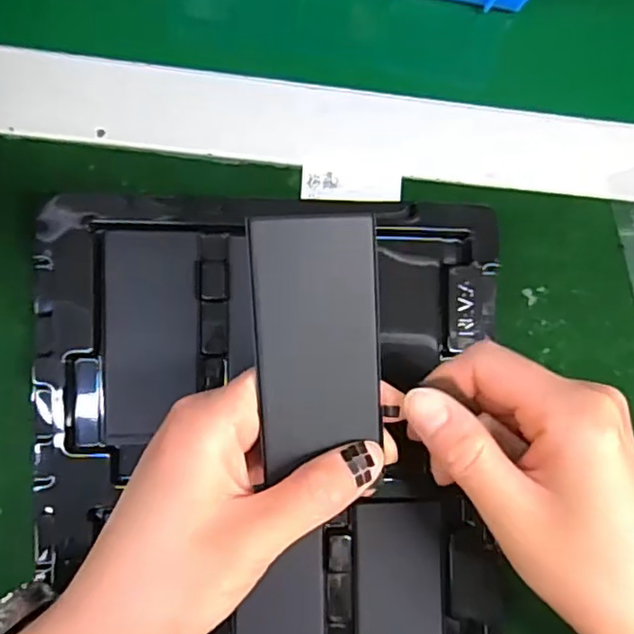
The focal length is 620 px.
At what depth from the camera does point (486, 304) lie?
1.023 feet

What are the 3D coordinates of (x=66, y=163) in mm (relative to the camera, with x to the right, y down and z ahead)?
(-121, -74, 307)

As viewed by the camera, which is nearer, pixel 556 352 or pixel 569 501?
pixel 569 501

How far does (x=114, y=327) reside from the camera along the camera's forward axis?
0.290m

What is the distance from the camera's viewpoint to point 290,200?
0.314 meters

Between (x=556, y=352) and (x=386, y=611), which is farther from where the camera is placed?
(x=556, y=352)

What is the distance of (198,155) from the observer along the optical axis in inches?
12.21

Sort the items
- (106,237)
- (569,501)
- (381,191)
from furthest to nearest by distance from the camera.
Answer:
(381,191) > (106,237) > (569,501)

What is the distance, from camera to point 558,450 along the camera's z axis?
20.6cm

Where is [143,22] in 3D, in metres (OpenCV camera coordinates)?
(-0.153, -0.258, 0.571)

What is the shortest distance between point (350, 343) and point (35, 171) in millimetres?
184

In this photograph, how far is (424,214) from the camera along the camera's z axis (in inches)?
12.14

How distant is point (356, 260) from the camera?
0.707ft

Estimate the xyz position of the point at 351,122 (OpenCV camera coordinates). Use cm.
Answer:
(1.7, -9.6, 31.7)

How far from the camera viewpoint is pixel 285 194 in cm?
31.4

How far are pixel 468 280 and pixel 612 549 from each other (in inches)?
5.65

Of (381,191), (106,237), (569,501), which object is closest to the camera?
(569,501)

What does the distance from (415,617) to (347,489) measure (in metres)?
0.126

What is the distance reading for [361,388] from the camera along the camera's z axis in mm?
221

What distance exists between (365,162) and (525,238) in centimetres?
9.2

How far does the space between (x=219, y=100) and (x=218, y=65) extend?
323 mm

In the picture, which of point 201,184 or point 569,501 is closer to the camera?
point 569,501

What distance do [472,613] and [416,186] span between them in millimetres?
215
